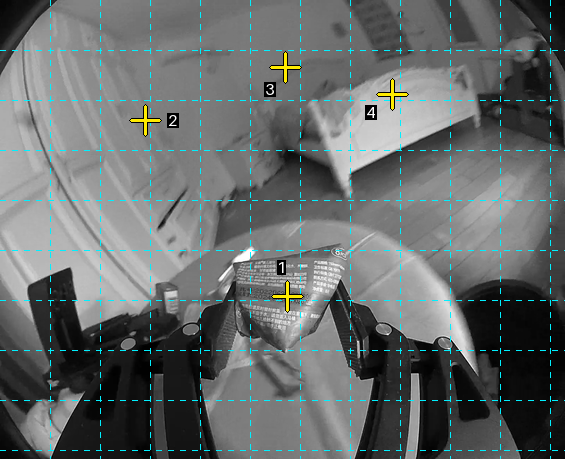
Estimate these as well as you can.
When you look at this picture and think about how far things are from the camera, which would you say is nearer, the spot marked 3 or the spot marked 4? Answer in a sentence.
That's the spot marked 4.
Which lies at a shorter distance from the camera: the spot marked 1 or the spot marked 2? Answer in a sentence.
That's the spot marked 1.
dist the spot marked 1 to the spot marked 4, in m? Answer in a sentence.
The distance is about 1.692 meters.
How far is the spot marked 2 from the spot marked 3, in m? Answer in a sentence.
That's roughly 2.305 meters.
